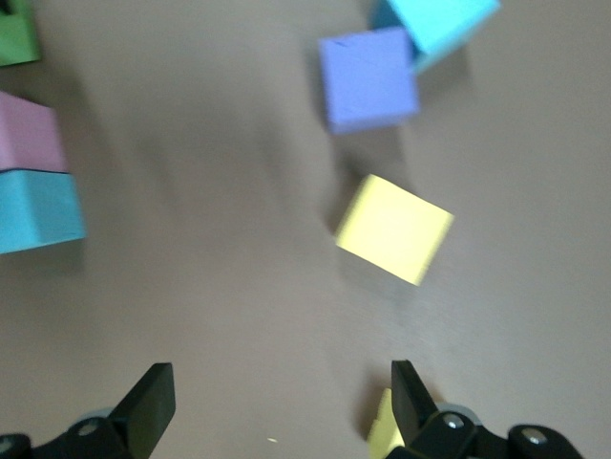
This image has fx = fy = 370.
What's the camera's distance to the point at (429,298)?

0.33m.

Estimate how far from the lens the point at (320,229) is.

0.33m.

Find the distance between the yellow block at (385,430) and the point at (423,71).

0.31m.

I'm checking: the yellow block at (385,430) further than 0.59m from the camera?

No.

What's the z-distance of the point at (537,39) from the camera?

0.31m.

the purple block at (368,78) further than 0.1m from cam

Yes.

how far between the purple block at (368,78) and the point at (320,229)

0.13m.

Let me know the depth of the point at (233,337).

0.34m.

